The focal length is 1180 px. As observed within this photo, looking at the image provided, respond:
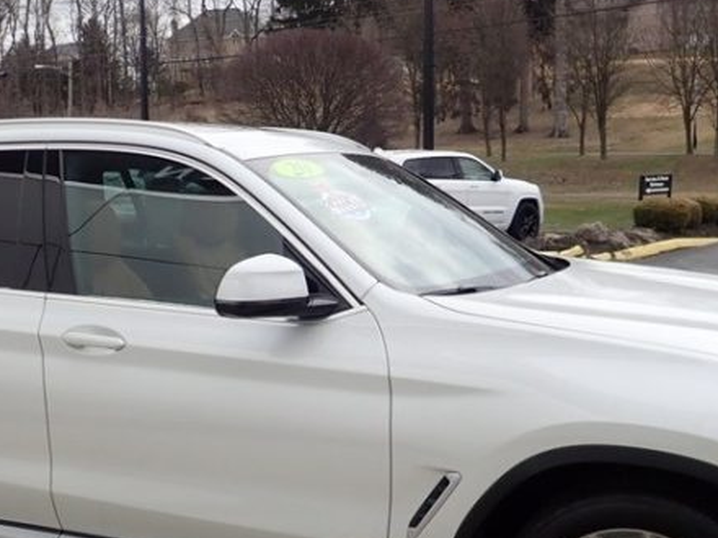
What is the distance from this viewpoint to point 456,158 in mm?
21144

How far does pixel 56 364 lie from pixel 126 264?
1.31ft

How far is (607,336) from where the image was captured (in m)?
3.26

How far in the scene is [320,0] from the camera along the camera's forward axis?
70349mm

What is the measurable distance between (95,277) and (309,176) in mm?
791

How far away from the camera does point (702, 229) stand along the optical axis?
21129 mm

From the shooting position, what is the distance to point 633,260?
1726 cm

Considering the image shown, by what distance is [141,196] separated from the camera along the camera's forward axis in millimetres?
3922

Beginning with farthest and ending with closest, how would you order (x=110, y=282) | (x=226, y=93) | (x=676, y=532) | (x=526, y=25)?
(x=526, y=25) > (x=226, y=93) > (x=110, y=282) > (x=676, y=532)

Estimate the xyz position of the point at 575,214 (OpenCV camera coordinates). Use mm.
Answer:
(5070, -1270, 27845)

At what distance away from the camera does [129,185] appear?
13.0ft

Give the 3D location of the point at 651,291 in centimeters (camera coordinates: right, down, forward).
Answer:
(98, 8, 398)

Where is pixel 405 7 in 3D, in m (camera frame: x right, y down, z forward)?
(2.24, -12.72, 58.01)

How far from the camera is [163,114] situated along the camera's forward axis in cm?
6513

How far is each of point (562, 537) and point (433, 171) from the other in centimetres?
1758

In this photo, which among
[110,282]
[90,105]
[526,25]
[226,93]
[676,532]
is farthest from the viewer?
[90,105]

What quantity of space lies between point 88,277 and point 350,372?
1.04 m

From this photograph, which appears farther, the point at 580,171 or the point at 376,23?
the point at 376,23

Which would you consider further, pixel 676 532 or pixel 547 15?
pixel 547 15

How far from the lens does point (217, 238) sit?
377 centimetres

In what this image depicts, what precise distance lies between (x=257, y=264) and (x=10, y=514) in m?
1.39

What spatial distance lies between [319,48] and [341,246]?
32063 mm
